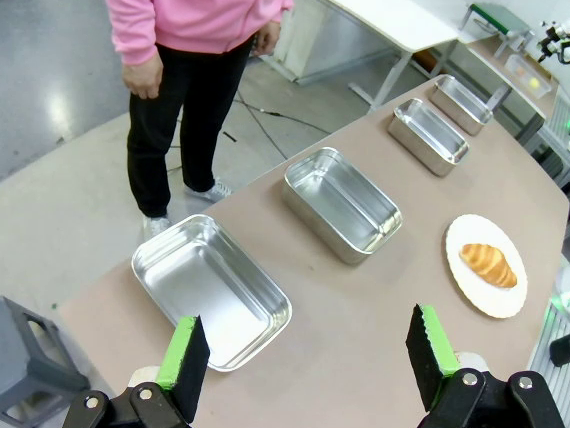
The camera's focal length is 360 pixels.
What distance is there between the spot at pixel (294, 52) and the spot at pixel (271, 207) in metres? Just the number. 1.90
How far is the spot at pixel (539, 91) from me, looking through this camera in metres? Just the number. 1.59
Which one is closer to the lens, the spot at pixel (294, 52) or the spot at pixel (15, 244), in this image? spot at pixel (15, 244)
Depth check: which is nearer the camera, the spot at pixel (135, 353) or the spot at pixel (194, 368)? spot at pixel (194, 368)
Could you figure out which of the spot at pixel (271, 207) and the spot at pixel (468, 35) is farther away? spot at pixel (468, 35)
